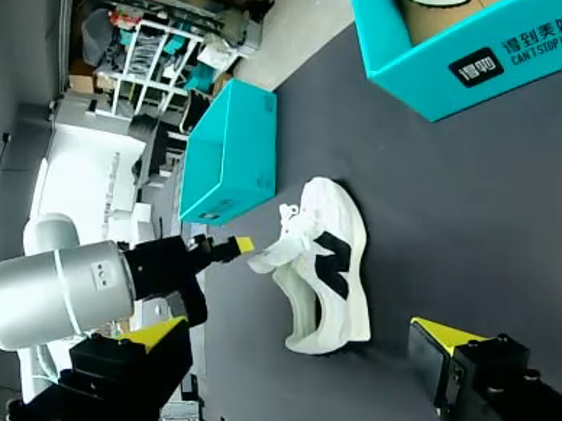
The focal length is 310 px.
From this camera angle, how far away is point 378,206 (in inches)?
17.67

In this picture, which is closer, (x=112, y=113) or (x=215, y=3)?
(x=215, y=3)

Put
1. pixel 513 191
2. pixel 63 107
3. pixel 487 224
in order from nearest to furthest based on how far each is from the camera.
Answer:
1. pixel 513 191
2. pixel 487 224
3. pixel 63 107

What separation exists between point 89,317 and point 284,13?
10.860 ft

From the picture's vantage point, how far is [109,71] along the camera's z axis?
3.32 meters

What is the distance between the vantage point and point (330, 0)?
2.05 meters

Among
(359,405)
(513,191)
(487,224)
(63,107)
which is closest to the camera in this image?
(513,191)

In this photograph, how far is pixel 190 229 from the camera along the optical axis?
1.42 meters

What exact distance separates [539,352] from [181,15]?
359.5cm

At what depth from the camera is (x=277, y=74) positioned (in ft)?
8.43

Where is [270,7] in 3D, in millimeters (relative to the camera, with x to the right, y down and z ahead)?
(-171, -2447, 3093)

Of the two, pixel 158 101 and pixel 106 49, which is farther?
pixel 158 101

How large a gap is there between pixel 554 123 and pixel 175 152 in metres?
4.09

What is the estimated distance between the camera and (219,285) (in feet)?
3.08

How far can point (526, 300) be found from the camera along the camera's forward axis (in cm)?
23.9

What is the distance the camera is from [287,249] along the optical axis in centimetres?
43.9

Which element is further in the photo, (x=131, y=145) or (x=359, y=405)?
(x=131, y=145)

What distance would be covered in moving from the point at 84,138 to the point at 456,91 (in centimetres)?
531.0

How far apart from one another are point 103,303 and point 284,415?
494 millimetres

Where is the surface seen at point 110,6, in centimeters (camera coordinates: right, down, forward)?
(-187.0, -217.6, 234.3)

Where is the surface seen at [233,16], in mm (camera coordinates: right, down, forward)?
(-580, -2244, 2989)

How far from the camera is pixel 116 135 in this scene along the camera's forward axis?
438.0 centimetres

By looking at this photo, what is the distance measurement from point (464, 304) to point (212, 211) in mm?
690
